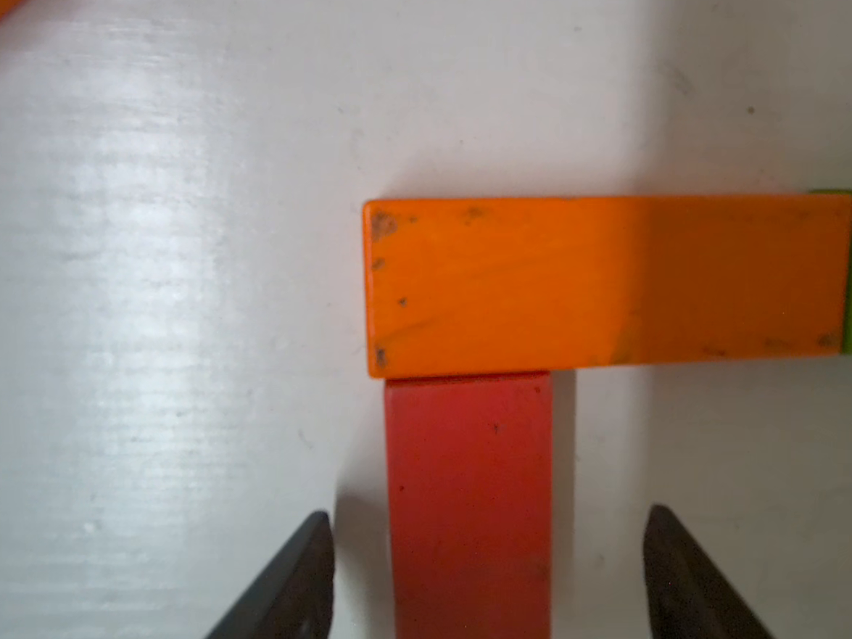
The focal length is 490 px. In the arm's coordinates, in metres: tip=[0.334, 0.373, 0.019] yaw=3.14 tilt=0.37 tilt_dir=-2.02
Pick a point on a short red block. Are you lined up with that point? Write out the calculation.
Short red block: at (467, 539)
Going straight down, the gripper lands at: (478, 543)
Offset right in the picture ≈ -0.003 m
Offset up in the picture ≈ 0.005 m
Picture right, in the arm's axes = (cos(yaw), sin(yaw)) = (cos(3.14), sin(3.14)) = (-1.000, 0.002)
Picture up, in the arm's axes = (-sin(yaw), cos(yaw)) = (-0.002, -1.000)
Move = offset right × picture right + offset up × picture up = -0.003 × (-1.000, 0.002) + 0.005 × (-0.002, -1.000) = (0.003, -0.005) m
Goal = tip + move = (0.334, 0.373) + (0.003, -0.005) = (0.337, 0.368) m
Distance to move = √(0.003² + (-0.005)²) = 0.006 m
Lined up (within 0.02 m)? 0.006 < 0.02, so yes
